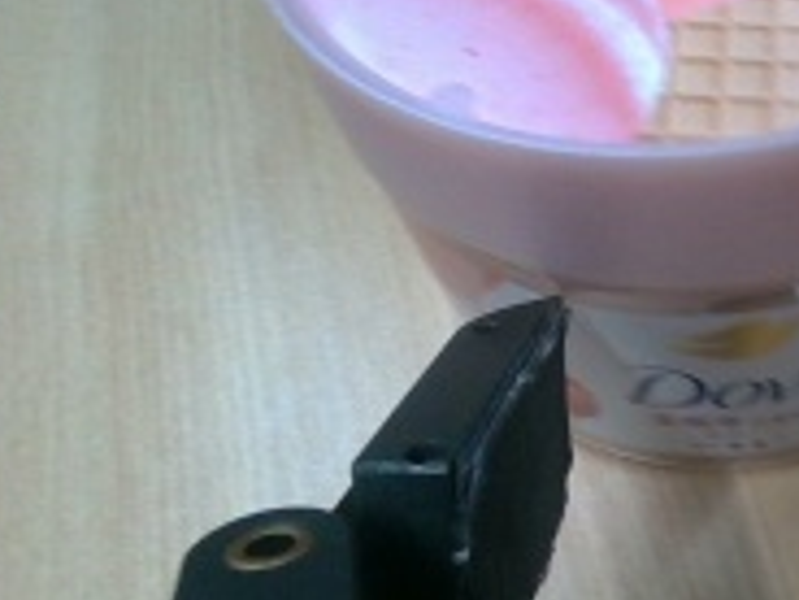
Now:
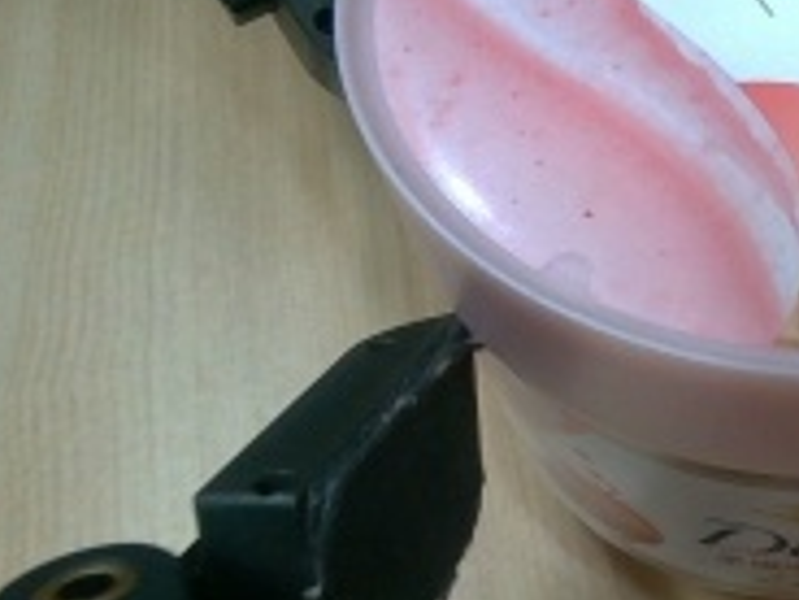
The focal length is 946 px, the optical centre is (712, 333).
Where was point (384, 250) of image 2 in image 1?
hidden
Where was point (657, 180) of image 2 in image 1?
moved
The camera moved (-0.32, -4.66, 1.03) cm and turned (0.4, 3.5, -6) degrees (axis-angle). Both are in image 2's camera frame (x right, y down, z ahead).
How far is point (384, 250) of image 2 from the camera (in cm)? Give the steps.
Match in image 1: hidden, so can't triangulate
Estimated depth ≈ 17.3 cm
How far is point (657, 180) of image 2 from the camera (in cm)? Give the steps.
Match in image 1: it moved, so can't triangulate
Estimated depth ≈ 7.2 cm
